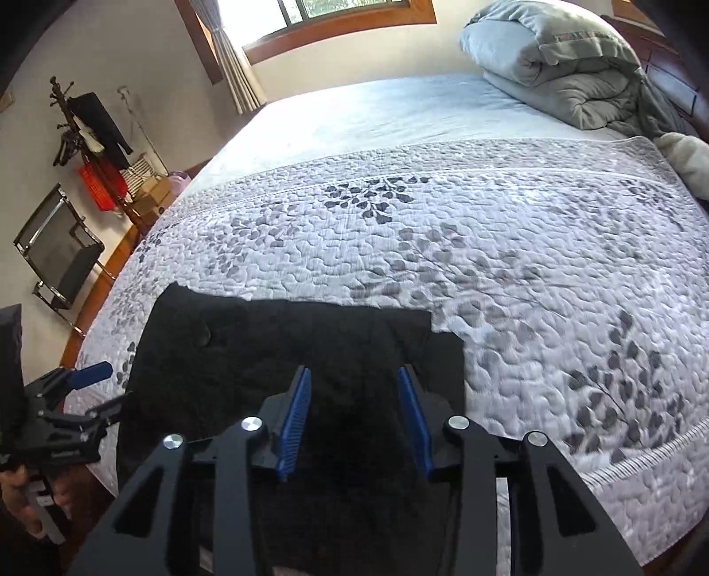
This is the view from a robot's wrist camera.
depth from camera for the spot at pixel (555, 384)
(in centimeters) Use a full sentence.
The spot at pixel (555, 384) has a depth from the camera of 18.7 cm.
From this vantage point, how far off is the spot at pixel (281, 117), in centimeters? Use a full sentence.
The z-distance from the camera to the spot at pixel (281, 117) is 93.6 cm.
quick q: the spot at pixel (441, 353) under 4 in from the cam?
nope
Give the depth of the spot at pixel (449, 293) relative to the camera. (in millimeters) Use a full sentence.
The distance between the lens and the spot at pixel (449, 293) is 272 mm.
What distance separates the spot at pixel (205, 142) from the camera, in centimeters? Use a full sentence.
The range from the camera to the spot at pixel (205, 142) is 176.5 cm.
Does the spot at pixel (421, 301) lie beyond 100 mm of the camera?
yep
